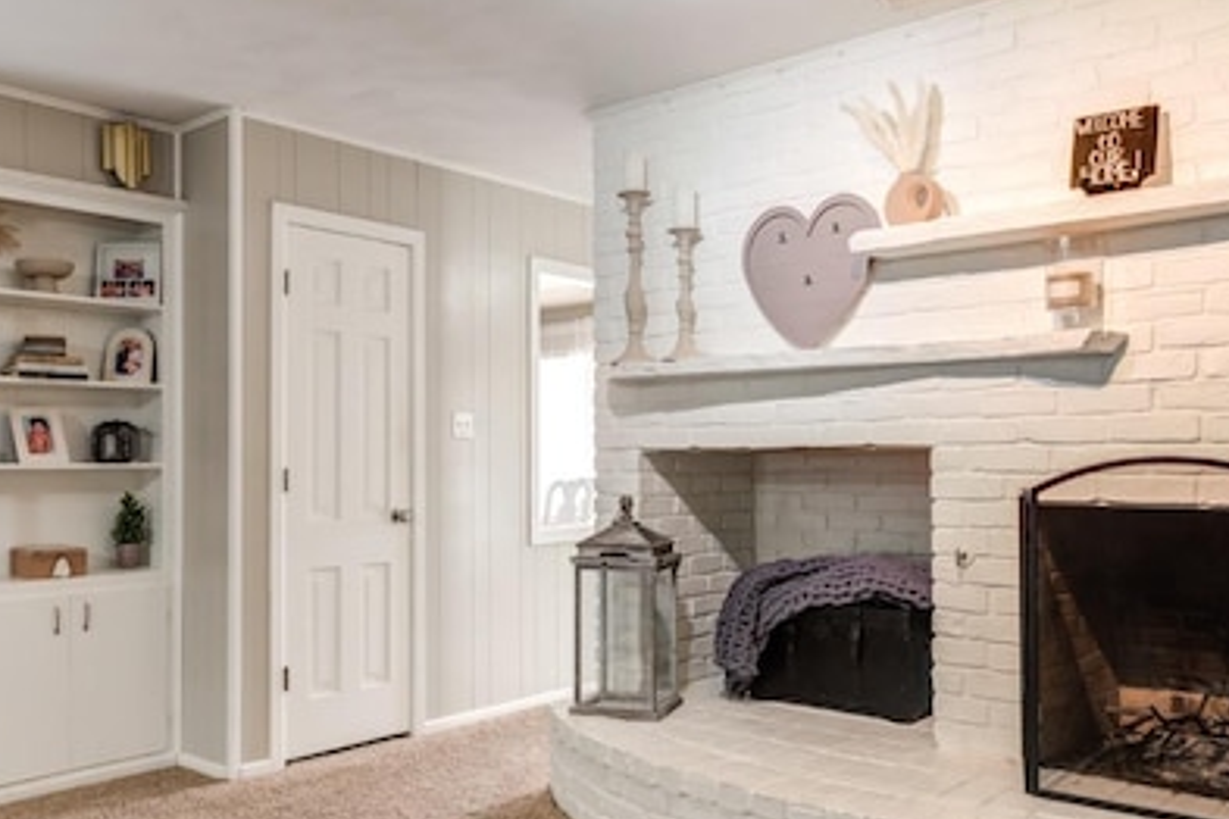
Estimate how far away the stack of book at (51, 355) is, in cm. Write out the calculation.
Opposite edges: (3, 369), (90, 375)
Actual size ≈ 30.3 cm
Size in the image = √((90 - 3)² + (375 - 369)²) = 87 px
Focal length ≈ 1140 px
Depth = focal length × actual size / size in the image = 1140 × 30.3 / 87 = 397.0 cm
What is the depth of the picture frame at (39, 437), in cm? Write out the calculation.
Opposite edges: (10, 437), (67, 437)
Actual size ≈ 20.0 cm
Size in the image = 67 - 10 = 57 px
Depth = focal length × actual size / size in the image = 1140 × 20.0 / 57 = 400.0 cm
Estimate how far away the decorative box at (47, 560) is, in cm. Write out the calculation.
Opposite edges: (8, 562), (87, 562)
Actual size ≈ 27.5 cm
Size in the image = 87 - 8 = 79 px
Depth = focal length × actual size / size in the image = 1140 × 27.5 / 79 = 396.8 cm
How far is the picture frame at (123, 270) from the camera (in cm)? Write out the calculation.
Opposite edges: (93, 270), (161, 270)
Actual size ≈ 25.6 cm
Size in the image = 161 - 93 = 68 px
Depth = focal length × actual size / size in the image = 1140 × 25.6 / 68 = 429.2 cm
